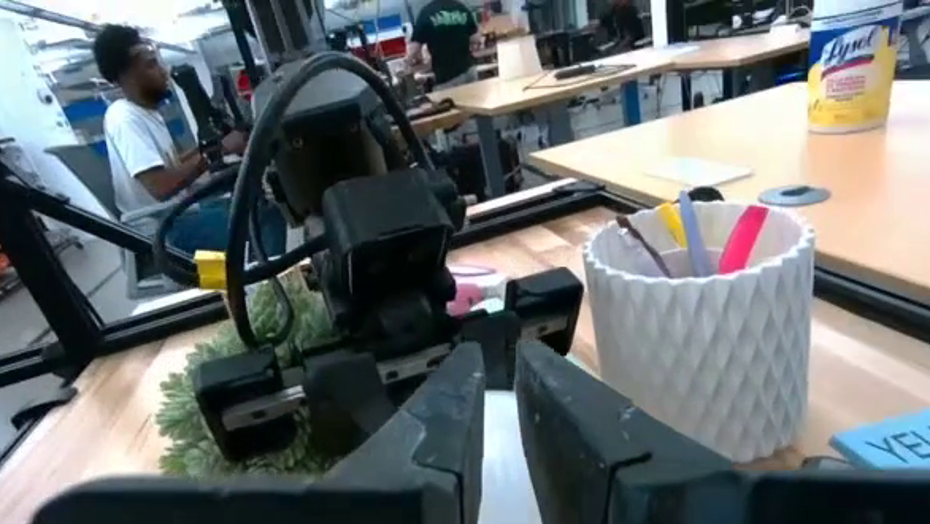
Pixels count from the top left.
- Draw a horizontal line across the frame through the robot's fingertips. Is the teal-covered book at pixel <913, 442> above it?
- no
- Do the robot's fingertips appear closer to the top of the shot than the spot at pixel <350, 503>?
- yes
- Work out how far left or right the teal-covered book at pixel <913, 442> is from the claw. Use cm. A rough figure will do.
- right by 20 cm
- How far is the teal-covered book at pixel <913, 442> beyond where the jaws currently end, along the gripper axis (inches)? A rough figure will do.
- around 4 in
